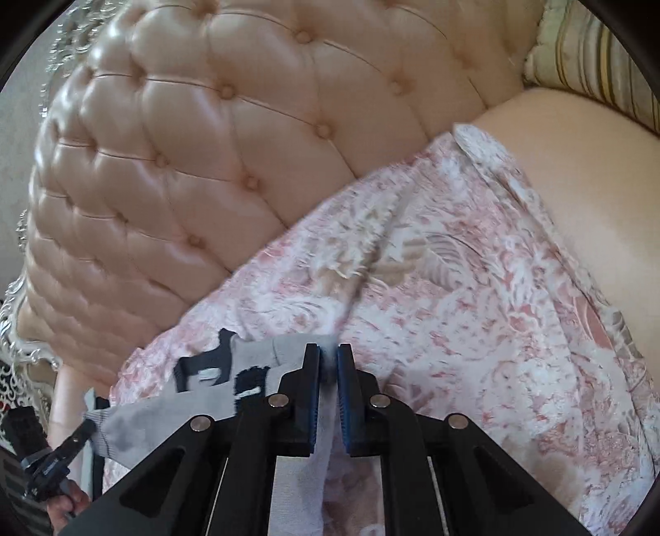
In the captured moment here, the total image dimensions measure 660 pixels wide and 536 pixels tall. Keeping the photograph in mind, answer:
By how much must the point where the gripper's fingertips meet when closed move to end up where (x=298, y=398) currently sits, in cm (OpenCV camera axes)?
(-1.1, 0.5, -4.4)

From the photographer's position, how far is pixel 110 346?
51.4 cm

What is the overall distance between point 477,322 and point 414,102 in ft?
1.03

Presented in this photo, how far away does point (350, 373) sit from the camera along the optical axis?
10.0 centimetres

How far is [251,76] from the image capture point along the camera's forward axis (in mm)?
229

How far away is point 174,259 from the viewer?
0.38 metres

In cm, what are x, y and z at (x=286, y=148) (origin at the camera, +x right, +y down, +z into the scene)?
(-5.2, -18.2, 30.6)

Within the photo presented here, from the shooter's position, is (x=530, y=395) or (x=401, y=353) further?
(x=401, y=353)

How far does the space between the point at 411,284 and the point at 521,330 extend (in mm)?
87

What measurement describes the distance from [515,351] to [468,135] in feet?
0.88

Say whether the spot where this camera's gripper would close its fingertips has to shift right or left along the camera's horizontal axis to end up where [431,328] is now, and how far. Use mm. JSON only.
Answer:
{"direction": "right", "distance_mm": 67}

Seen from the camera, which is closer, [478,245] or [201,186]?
[478,245]

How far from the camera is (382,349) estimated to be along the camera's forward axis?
164 mm

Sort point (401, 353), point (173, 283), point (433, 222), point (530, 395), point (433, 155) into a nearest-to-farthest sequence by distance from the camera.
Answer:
1. point (530, 395)
2. point (401, 353)
3. point (433, 222)
4. point (433, 155)
5. point (173, 283)

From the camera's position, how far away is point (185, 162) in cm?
28.7

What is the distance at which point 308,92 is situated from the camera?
0.26 m

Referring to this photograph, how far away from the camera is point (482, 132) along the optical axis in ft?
0.75

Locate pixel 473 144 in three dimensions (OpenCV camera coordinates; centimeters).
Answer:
(17.2, -16.2, 22.8)

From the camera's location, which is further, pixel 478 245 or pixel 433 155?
pixel 433 155

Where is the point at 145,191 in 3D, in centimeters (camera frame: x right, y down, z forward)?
(-27.1, -13.9, 29.5)

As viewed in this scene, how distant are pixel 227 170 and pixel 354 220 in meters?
0.20

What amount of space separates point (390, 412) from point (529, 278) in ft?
0.42

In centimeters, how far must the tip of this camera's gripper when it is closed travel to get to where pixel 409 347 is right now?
5.8

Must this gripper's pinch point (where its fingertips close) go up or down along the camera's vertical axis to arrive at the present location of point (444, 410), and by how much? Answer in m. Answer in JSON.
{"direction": "down", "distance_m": 0.034}

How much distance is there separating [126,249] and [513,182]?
1.806 ft

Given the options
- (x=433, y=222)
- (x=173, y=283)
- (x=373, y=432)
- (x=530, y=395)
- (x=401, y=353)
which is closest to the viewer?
(x=373, y=432)

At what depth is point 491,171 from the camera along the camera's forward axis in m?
0.19
